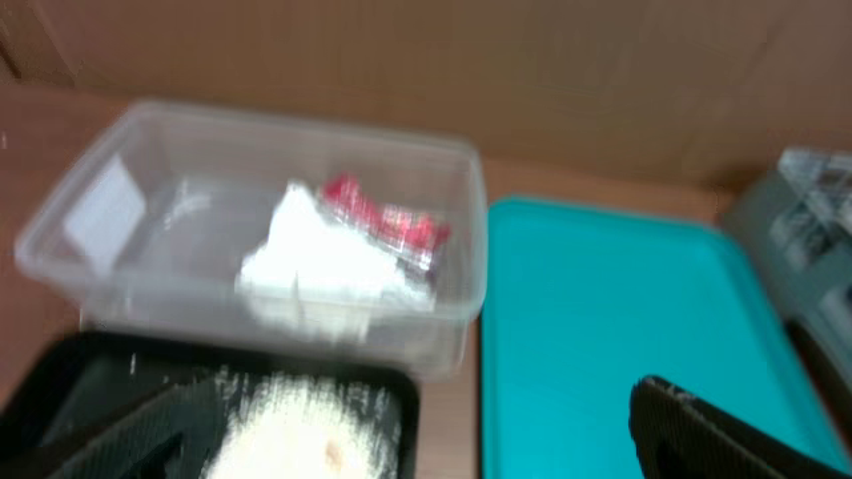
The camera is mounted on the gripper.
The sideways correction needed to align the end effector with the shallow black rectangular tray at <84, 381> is 0.265 meters to the left.
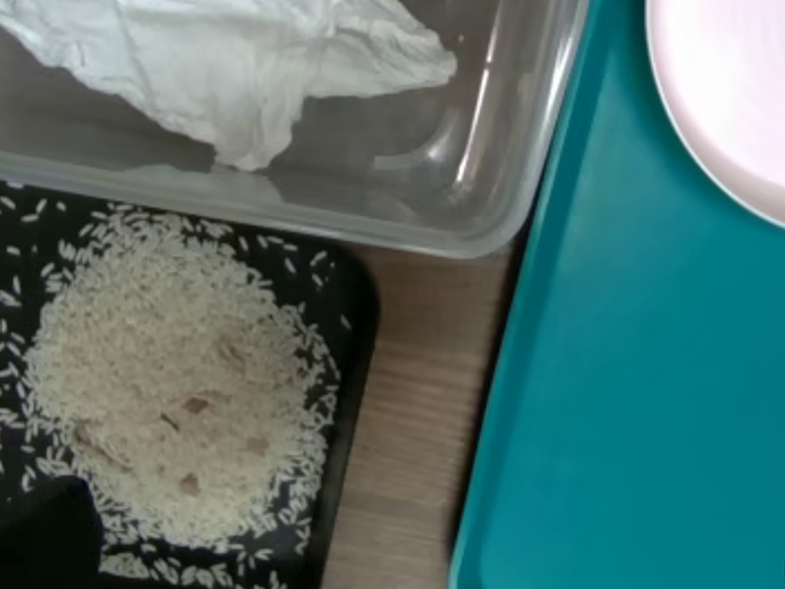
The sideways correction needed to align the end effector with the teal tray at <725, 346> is 0.124 meters to the right.
